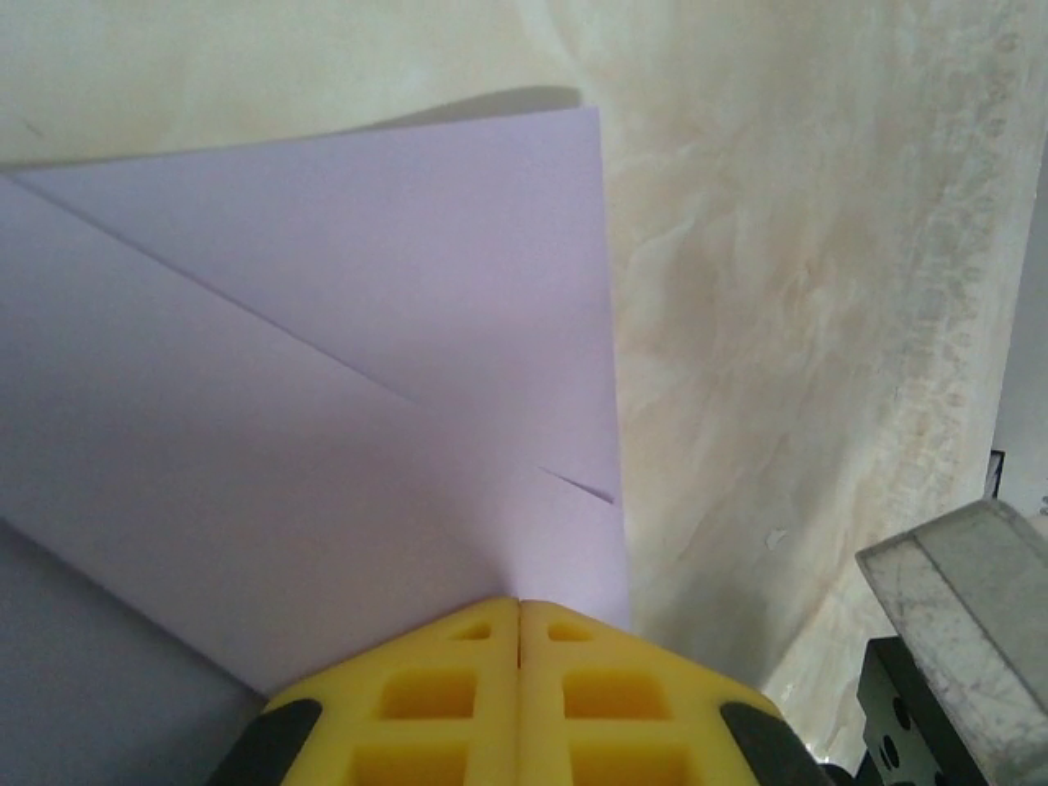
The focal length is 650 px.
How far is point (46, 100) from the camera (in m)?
0.05
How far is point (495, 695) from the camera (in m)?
0.07
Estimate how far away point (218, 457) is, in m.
0.06
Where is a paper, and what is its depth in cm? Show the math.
Location: (267, 500)
Edge pixels: (187, 642), (333, 359)
Size in the image = √((333 - 187)² + (642 - 359)²) = 318 px
Actual size ≈ 3.1 cm
Distance from the camera = focal length · actual size / size in the image = 650 · 3.1 / 318 = 6.3 cm
